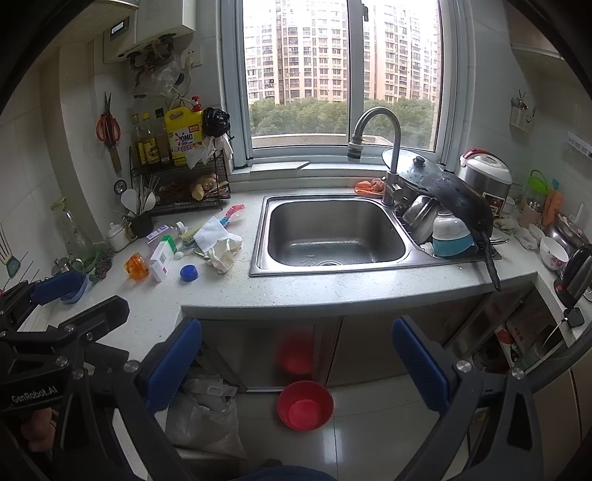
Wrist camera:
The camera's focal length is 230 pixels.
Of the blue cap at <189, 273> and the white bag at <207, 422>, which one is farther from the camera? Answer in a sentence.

The white bag is more distant.

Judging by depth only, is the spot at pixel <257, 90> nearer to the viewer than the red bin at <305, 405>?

Yes.

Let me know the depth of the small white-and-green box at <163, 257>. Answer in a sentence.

It's roughly 0.478 m from the lens.

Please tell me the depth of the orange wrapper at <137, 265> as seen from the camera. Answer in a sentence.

That's 0.448 m.

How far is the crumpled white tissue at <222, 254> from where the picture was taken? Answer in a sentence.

The crumpled white tissue at <222, 254> sits about 0.478 m away.

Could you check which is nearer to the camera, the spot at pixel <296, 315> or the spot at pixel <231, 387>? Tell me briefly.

Should be the spot at pixel <296, 315>.

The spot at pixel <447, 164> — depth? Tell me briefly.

Around 0.802 m.

